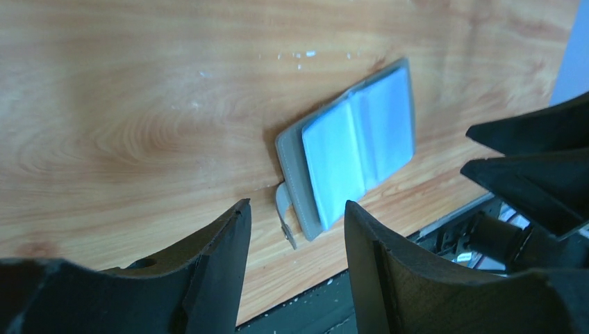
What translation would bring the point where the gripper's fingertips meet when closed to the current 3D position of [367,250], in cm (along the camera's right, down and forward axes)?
(2.3, 0.8, -5.3)

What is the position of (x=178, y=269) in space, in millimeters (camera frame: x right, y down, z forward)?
(-26, 21, 64)

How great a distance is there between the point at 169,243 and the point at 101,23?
126 millimetres

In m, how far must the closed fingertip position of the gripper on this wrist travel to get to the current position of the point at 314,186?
0.077

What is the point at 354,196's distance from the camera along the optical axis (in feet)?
0.860

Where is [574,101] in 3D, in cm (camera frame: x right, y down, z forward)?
(22.0, -5.5, 23.8)

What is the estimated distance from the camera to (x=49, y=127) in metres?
0.138

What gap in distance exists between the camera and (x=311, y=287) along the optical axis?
291mm

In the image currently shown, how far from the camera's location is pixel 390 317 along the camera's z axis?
0.240 feet

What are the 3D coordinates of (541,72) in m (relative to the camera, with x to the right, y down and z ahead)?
(0.399, -0.162, 0.490)

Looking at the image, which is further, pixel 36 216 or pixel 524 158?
pixel 524 158

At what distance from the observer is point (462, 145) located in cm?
39.5

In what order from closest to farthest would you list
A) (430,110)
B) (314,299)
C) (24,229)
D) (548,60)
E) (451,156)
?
(24,229)
(314,299)
(430,110)
(451,156)
(548,60)

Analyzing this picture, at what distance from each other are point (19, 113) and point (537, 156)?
0.987ft

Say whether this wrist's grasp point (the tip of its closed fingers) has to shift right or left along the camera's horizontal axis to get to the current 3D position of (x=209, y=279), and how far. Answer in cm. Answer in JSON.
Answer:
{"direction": "left", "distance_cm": 2.2}

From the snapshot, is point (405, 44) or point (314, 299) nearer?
point (405, 44)

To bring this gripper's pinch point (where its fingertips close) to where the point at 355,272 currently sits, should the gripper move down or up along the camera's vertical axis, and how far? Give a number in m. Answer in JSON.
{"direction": "down", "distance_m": 0.022}

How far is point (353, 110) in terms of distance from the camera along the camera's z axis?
0.767ft

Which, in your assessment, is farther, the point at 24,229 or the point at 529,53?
the point at 529,53

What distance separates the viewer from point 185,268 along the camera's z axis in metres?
0.067

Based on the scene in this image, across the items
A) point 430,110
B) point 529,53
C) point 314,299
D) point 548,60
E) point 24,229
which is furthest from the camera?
point 548,60

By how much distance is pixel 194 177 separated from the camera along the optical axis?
7.40 inches

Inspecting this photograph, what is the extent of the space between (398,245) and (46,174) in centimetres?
16.2

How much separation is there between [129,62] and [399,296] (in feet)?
0.522

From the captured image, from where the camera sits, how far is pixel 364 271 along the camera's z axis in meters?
0.101

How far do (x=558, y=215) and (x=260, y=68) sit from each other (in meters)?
0.236

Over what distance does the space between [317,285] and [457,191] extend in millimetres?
260
